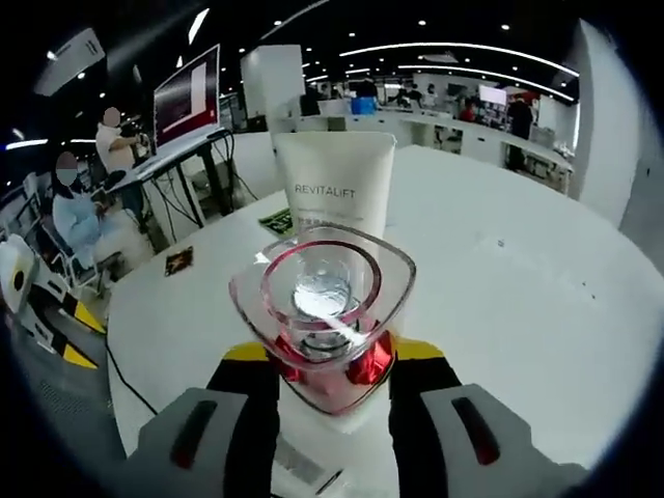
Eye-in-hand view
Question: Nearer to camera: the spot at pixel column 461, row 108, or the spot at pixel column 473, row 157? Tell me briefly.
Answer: That's the spot at pixel column 473, row 157.

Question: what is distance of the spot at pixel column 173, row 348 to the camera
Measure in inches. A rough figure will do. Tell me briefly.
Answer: About 8 inches from the camera.

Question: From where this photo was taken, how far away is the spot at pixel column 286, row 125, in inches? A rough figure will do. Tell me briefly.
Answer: 156 inches or so.

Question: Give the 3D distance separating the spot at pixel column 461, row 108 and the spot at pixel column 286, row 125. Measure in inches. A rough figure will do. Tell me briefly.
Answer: My estimate is 165 inches.

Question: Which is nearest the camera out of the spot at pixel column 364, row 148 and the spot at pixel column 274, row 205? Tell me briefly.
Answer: The spot at pixel column 364, row 148, by the look of it.

